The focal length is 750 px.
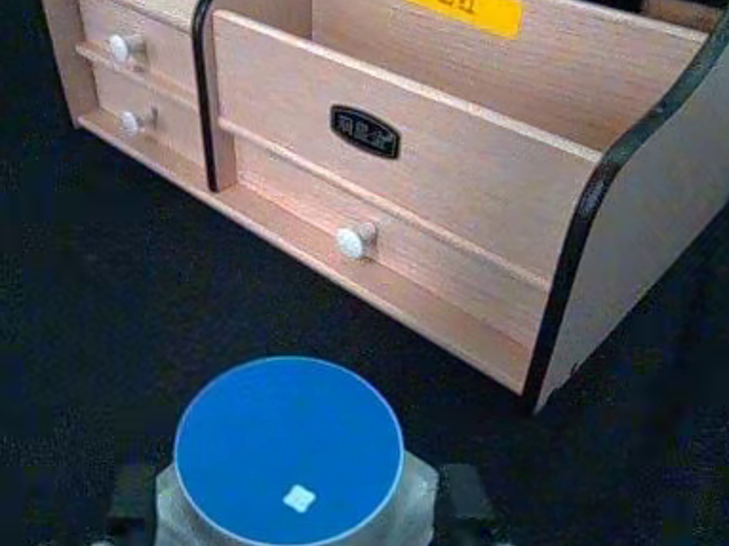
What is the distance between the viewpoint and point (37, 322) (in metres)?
0.281

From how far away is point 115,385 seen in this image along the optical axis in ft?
0.857

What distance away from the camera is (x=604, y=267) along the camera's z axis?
9.49 inches

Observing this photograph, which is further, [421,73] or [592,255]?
[421,73]

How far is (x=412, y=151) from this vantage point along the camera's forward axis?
25.0 centimetres

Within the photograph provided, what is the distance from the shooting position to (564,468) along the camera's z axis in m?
0.248

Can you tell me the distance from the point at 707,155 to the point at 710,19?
4.9cm

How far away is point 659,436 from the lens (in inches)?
10.23

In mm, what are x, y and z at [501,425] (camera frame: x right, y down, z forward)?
(45, 51, 259)

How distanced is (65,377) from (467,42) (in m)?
0.192

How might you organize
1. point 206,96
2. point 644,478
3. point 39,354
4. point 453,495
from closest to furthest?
point 453,495 → point 644,478 → point 39,354 → point 206,96

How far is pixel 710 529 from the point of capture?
236mm

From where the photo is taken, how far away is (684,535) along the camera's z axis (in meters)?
0.234

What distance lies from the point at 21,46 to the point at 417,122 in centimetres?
34.2

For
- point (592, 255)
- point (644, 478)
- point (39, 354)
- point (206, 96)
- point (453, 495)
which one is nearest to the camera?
point (453, 495)

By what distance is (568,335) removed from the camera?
0.248 meters

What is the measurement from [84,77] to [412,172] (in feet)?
0.688

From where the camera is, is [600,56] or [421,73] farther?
[421,73]

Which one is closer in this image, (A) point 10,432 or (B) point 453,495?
(B) point 453,495

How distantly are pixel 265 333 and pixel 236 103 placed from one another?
9.4 cm

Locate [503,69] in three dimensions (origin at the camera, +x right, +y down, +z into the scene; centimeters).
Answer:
(4.9, -7.4, 27.8)

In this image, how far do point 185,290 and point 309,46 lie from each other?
10.9cm

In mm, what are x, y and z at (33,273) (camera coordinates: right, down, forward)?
(-139, 0, 301)
